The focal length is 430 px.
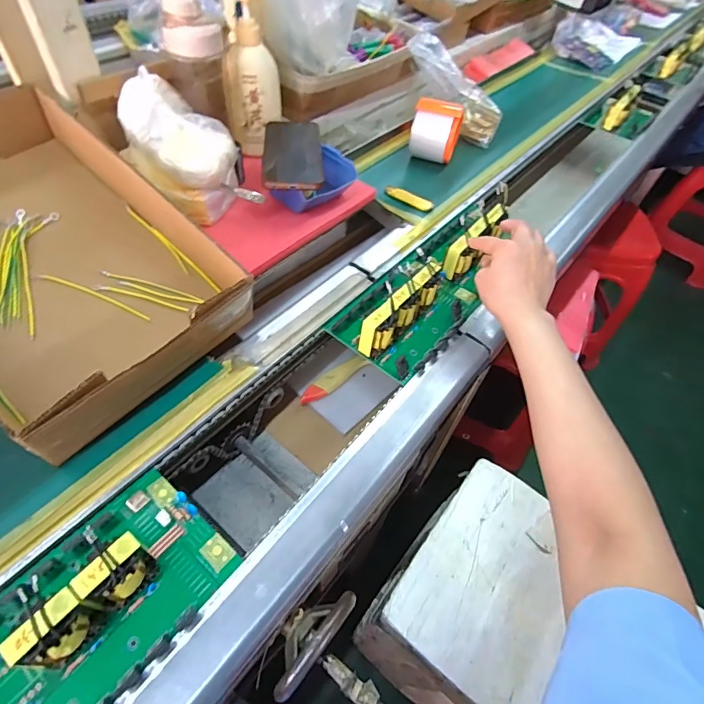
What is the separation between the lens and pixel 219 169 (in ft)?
1.71

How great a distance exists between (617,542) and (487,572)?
364mm

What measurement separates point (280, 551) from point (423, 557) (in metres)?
0.32

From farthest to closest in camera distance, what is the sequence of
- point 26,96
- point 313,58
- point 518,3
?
point 518,3
point 313,58
point 26,96

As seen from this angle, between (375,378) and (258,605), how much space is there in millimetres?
318

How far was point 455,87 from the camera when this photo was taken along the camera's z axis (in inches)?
32.58

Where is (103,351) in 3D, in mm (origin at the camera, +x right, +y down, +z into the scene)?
(-250, 0, 432)

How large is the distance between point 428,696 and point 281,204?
951mm

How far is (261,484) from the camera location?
0.50 m

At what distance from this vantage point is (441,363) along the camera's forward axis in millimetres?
482

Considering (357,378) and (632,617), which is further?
(357,378)

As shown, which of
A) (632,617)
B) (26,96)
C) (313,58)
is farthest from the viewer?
(313,58)

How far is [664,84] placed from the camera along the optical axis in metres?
1.39

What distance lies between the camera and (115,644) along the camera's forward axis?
1.028ft

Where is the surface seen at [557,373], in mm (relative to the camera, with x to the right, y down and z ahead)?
(176, 19, 367)

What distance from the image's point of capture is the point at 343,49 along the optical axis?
0.71 m

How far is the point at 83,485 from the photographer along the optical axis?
36.6 centimetres

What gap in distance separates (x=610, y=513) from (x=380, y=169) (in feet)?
2.08

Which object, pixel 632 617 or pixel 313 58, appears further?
pixel 313 58

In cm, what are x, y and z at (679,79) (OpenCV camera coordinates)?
(106.8, -88.9, 139.9)

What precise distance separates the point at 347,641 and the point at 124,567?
2.670 ft

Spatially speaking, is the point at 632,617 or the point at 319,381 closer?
the point at 632,617

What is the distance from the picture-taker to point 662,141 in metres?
0.89
